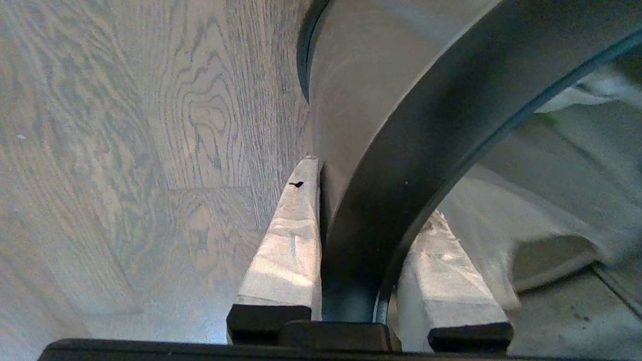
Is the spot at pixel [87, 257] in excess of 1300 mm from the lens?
Nope
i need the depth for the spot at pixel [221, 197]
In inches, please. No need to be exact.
Approximately 21 in
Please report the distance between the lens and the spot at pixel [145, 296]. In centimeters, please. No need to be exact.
Approximately 66 cm
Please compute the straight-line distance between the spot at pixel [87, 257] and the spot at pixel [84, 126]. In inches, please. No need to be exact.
Approximately 11 in
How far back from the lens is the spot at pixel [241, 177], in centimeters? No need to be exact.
Approximately 53 cm
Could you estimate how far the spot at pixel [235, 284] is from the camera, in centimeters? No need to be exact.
Approximately 65 cm
